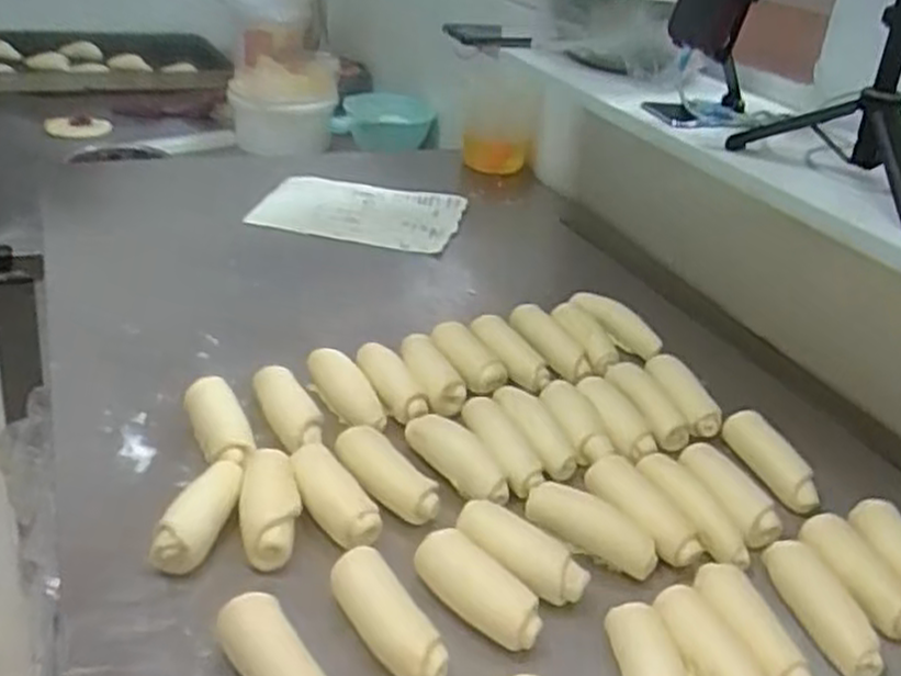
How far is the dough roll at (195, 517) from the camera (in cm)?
56.7
